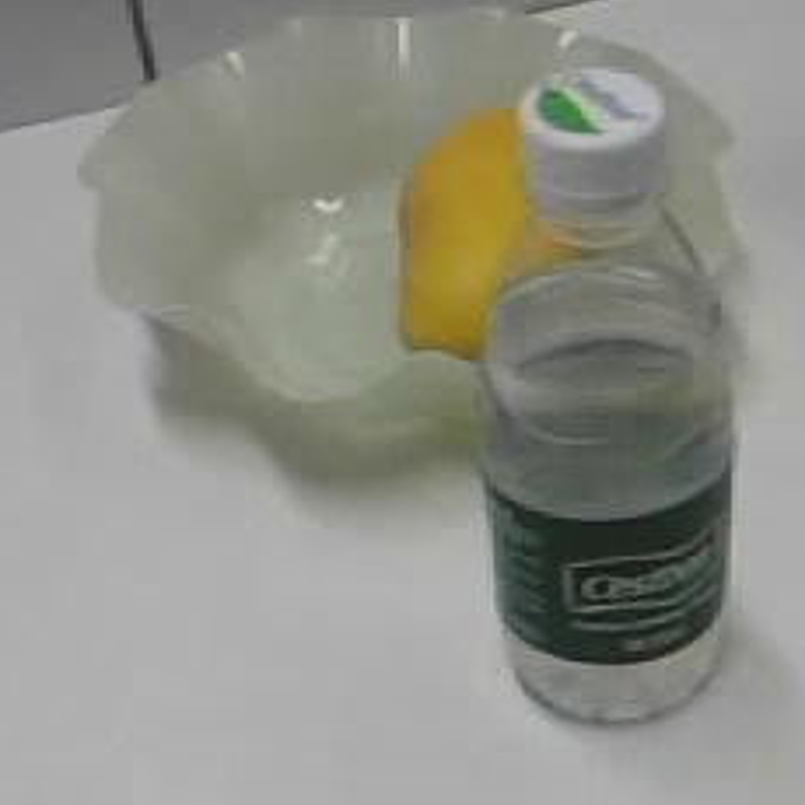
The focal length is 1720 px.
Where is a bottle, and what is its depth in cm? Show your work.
Location: (607, 442)
Endpoints: (484, 395), (729, 395)
Size in the image = 729 − 484 = 245 px
Physical size ≈ 5.7 cm
Depth = focal length × physical size ÷ size in the image = 1720 × 5.7 ÷ 245 = 40.0 cm
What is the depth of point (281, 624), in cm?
48.4
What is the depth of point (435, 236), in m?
0.535
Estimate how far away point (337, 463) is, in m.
0.532
